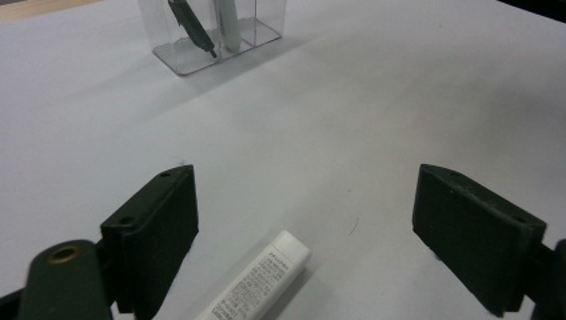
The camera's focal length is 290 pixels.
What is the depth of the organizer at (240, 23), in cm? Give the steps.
Physical span ≈ 13.0 cm
Edges: (148, 38), (279, 38)
Span in pixels = 279 - 148 = 131 px
Distance = focal length × physical span / span in pixels = 290 × 13.0 / 131 = 28.8 cm
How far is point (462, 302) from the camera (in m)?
0.157
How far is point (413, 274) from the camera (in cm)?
16.4
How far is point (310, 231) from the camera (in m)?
0.176
